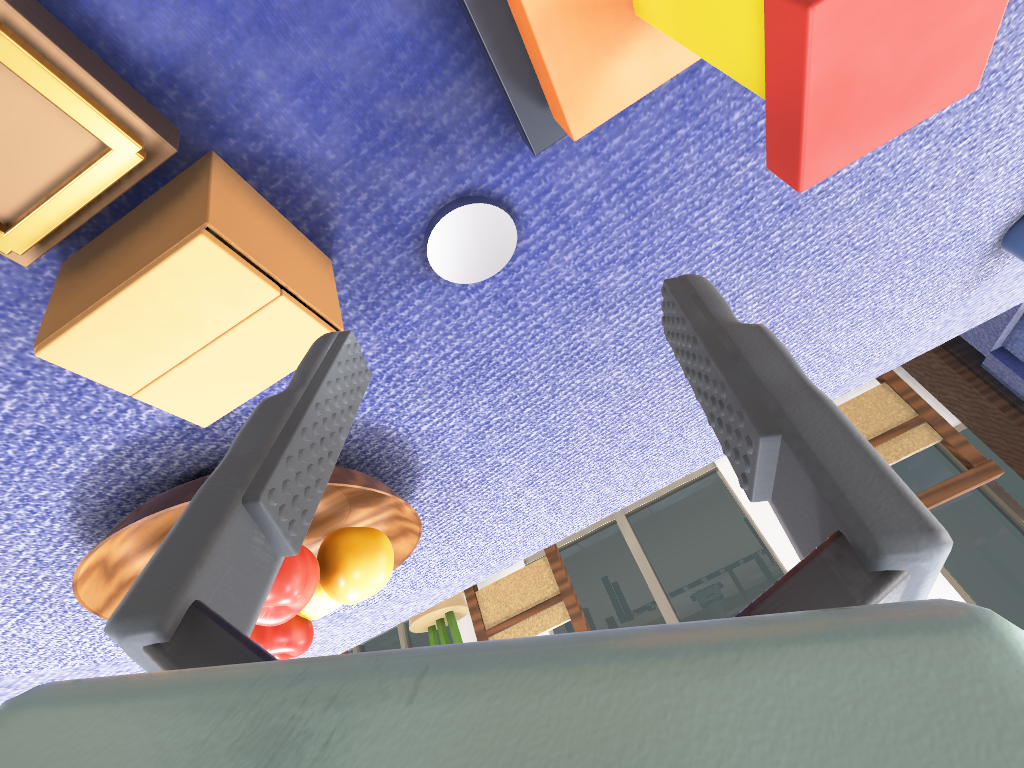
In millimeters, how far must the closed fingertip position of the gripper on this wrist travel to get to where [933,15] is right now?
193

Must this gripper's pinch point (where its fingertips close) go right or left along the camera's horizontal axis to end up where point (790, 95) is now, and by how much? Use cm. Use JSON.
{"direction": "right", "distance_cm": 10.7}

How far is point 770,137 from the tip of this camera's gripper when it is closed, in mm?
170

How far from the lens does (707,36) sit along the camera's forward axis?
0.251 m

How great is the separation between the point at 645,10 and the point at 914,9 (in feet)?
0.545

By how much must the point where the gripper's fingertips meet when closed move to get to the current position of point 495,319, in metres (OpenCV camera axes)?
(-0.019, -0.065, 0.480)

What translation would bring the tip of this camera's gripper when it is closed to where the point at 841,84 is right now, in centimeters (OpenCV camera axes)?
(12.3, -9.6, 5.1)

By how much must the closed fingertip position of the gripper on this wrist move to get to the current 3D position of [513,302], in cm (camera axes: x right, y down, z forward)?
(0.3, -8.4, 46.9)

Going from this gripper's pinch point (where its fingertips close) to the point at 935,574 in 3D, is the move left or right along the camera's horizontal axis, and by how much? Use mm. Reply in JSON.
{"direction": "right", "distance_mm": 51}

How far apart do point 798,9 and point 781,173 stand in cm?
7.3

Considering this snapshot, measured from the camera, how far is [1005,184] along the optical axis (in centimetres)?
75.2

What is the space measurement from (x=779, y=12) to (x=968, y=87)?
0.335ft

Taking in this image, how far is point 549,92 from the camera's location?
36.2 centimetres

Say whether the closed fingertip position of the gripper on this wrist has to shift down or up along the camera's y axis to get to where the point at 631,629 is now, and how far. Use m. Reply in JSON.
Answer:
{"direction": "down", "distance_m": 0.034}

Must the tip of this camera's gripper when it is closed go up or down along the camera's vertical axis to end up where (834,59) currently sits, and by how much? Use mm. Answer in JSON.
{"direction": "up", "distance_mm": 100}

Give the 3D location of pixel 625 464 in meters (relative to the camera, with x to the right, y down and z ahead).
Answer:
(0.243, 0.172, 1.074)

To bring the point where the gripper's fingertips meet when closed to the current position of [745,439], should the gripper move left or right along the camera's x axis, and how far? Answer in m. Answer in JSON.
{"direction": "right", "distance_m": 0.039}

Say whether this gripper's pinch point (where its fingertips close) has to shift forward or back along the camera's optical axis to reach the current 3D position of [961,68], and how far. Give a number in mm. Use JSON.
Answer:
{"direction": "forward", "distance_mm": 64}

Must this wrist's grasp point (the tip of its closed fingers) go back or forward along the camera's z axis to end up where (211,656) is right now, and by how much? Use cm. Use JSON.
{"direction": "back", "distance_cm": 7.0}

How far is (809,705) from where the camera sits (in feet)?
0.109
